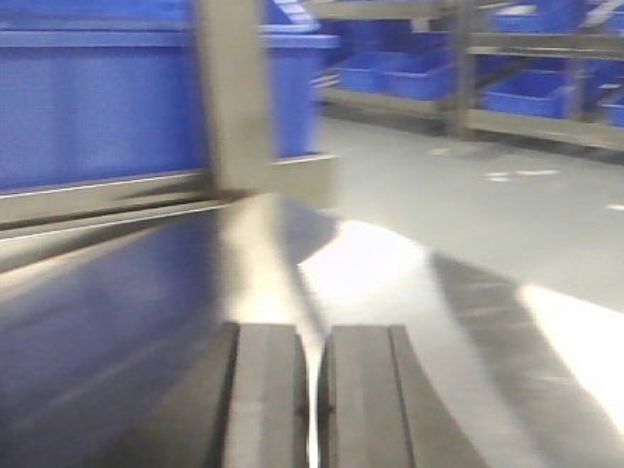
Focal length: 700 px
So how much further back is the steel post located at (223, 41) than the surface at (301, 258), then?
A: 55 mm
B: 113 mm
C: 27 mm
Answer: B
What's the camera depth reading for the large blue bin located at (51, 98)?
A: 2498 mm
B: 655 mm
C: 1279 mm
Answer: B
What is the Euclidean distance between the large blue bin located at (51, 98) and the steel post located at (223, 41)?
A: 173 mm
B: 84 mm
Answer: A
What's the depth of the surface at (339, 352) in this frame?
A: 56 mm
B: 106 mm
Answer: B
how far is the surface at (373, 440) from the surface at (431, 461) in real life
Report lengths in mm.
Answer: 8 mm
